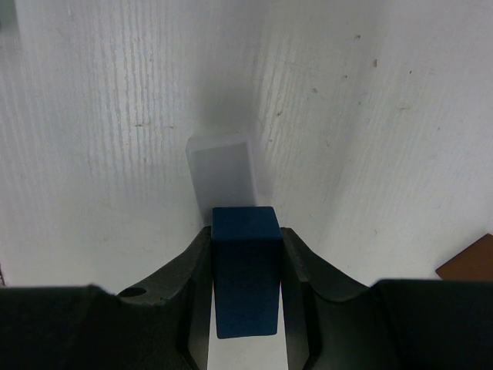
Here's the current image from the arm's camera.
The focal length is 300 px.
After a top-bottom mirror of this image, would the brown block seen at x=471, y=265 sit in the right or left half? -> right
If the picture stays fixed, which way must the frame move to put the brown block seen at x=471, y=265 in the centre, right or left? -> right
